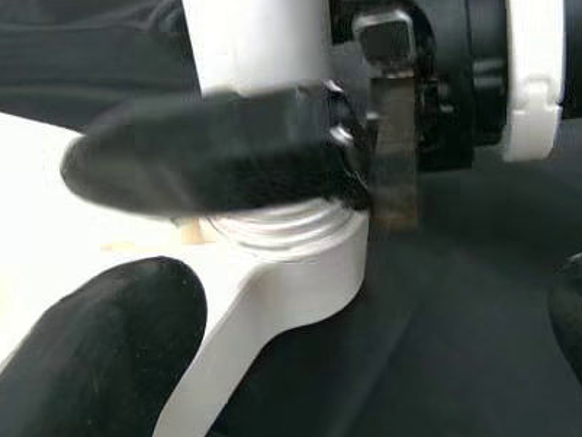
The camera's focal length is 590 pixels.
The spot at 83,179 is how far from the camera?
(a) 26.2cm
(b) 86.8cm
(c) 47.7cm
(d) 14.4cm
d
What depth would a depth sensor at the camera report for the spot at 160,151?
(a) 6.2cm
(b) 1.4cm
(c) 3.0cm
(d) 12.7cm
d
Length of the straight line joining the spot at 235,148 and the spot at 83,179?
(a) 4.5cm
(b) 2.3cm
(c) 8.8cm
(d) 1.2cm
a
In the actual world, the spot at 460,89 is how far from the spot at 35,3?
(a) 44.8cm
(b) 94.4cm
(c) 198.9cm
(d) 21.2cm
a
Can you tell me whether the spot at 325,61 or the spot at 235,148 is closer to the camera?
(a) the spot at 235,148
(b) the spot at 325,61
a
